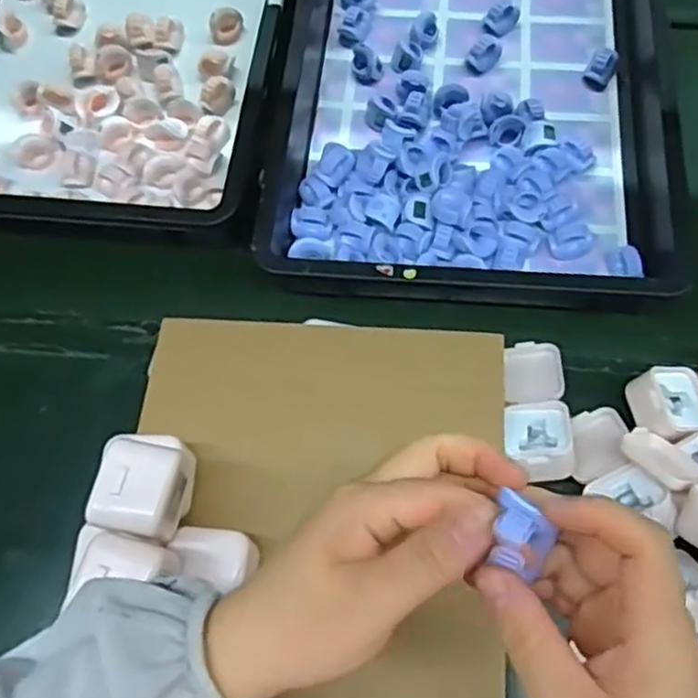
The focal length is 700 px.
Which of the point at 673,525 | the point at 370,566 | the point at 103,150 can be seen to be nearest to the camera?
the point at 370,566

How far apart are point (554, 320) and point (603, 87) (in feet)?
0.898

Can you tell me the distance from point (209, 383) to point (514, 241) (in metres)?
0.296

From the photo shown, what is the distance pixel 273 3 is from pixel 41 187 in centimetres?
29.3

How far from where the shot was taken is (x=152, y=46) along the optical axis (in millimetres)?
752

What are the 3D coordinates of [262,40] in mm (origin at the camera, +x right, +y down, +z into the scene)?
(-83, -298, 672)

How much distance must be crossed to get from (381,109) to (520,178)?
15.7cm

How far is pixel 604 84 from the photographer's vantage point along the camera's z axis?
69.9 cm

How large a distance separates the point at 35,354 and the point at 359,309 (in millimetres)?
283

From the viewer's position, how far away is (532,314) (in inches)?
24.54

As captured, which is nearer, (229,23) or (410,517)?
(410,517)

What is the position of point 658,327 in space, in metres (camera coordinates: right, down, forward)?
(0.279, -0.020, 0.614)

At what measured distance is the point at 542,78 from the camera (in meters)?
0.722

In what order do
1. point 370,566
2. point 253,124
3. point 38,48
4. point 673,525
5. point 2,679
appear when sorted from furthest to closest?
point 38,48 → point 253,124 → point 673,525 → point 2,679 → point 370,566

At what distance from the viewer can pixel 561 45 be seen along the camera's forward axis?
0.730m

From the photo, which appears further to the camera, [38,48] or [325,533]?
[38,48]

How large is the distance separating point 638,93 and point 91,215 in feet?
1.796

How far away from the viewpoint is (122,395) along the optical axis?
619mm

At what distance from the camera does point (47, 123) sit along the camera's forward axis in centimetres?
71.2

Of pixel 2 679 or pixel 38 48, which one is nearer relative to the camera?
pixel 2 679

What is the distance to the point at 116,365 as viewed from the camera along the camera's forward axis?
637 mm

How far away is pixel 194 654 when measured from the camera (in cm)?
26.9

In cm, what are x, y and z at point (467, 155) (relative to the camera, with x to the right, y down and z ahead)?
(11.7, -18.9, 67.3)
